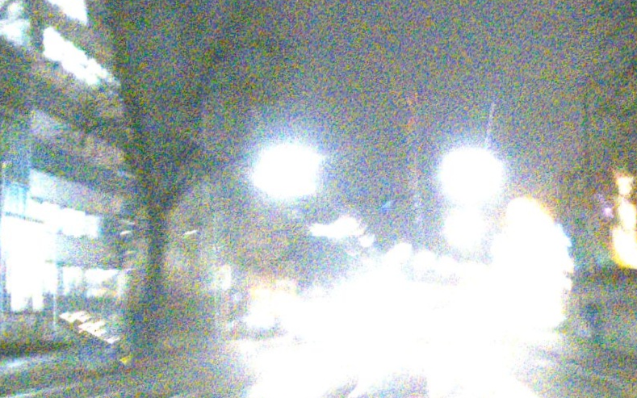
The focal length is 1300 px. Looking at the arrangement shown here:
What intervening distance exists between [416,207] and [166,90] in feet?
71.5

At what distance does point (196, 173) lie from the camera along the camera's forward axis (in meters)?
43.8

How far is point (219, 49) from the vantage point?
4443 cm

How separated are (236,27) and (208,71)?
1657 mm

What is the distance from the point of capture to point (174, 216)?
44.2m

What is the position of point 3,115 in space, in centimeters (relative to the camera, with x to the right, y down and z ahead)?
(-578, -144, 2508)

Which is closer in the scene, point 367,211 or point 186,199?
point 186,199

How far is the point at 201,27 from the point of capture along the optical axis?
45310 mm

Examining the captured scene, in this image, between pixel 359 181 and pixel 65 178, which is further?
pixel 65 178

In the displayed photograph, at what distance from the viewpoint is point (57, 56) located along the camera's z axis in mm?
46067

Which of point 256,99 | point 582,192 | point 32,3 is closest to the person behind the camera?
point 32,3

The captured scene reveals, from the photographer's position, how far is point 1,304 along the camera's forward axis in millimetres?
53865

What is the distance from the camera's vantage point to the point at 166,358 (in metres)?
42.6

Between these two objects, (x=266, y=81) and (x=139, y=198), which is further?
(x=266, y=81)

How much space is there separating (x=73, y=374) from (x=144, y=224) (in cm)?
1046

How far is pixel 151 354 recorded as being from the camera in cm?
4353

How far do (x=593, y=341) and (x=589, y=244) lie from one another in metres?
11.7

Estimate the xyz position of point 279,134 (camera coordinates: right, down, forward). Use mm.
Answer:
(-1173, -1888, 40679)

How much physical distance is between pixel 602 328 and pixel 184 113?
16.4 m

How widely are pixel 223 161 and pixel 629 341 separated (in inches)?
574

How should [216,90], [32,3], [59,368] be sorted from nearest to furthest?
[32,3] → [59,368] → [216,90]

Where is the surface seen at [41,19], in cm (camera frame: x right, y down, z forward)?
(-525, -324, 2601)

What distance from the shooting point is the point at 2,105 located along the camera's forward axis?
2518cm
